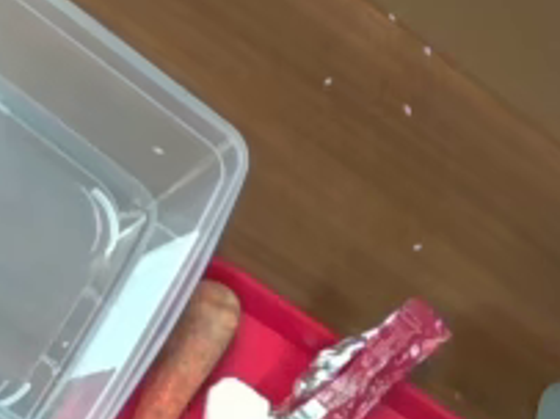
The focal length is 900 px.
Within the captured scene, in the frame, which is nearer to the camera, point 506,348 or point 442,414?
point 442,414

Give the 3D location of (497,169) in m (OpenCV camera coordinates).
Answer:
(0.151, -0.027, 0.689)

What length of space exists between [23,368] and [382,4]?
1.263ft

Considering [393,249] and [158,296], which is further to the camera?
[393,249]

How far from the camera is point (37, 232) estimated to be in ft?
1.594

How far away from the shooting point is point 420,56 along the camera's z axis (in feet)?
2.261

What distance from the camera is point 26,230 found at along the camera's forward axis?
19.03 inches

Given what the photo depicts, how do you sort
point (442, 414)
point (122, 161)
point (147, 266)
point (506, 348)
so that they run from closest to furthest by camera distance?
point (147, 266), point (122, 161), point (442, 414), point (506, 348)

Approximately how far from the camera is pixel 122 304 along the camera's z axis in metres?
0.448

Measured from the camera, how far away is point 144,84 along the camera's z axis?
437mm

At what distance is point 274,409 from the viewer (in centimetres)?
52.2

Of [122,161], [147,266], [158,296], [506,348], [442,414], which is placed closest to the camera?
[158,296]

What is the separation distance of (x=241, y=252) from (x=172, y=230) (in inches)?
3.72

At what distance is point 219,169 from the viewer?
0.446 meters

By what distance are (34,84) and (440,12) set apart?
1.041 feet

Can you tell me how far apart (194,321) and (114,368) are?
0.316 ft

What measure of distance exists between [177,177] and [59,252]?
3.08 inches

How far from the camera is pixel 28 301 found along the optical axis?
470mm

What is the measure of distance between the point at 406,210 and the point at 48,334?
0.271m

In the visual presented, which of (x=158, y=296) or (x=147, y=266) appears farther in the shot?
(x=147, y=266)

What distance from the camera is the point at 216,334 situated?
1.599 ft

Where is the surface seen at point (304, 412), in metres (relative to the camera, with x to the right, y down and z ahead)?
(0.012, 0.115, 0.515)

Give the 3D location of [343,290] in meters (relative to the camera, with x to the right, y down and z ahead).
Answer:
(0.037, 0.052, 0.582)
